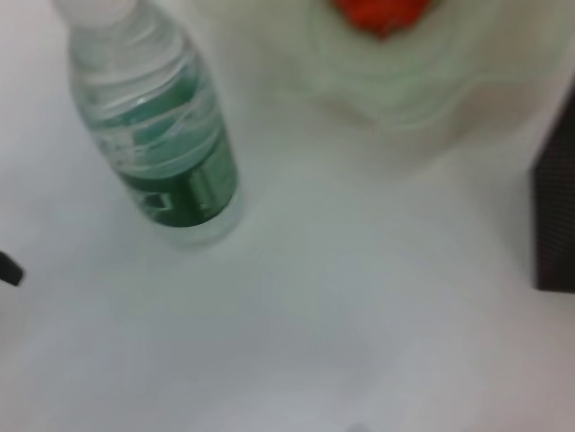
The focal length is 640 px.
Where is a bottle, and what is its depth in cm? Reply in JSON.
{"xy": [142, 89], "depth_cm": 24.8}
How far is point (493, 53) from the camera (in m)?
0.374
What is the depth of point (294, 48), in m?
0.388
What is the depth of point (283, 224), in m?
0.356
